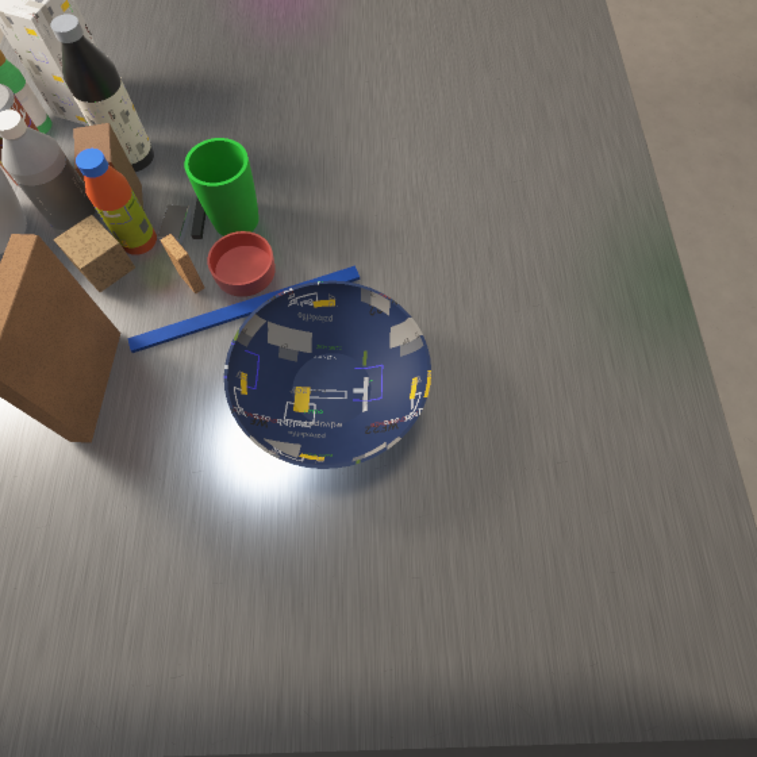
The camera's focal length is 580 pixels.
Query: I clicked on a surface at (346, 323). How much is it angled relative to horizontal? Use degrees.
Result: 36
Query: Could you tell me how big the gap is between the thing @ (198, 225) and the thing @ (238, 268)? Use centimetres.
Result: 3.9
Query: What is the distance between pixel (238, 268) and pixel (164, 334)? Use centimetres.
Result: 12.5
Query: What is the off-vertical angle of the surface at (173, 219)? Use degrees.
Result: 90
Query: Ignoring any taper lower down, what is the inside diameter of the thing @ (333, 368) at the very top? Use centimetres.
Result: 21.4
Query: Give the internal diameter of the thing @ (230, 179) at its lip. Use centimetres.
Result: 6.6
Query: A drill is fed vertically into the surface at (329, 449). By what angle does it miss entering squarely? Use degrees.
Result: 38
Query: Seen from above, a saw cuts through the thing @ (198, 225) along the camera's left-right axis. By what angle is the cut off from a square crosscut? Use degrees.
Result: 0
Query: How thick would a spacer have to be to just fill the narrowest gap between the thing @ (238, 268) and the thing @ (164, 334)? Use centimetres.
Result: 0.8
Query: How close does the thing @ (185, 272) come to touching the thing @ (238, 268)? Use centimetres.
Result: 1.4
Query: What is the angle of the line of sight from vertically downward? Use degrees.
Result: 24
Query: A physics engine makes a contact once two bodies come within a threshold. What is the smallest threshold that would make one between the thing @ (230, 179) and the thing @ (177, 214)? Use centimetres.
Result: 3.1
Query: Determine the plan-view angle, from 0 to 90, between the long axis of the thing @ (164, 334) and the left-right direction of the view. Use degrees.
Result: 21
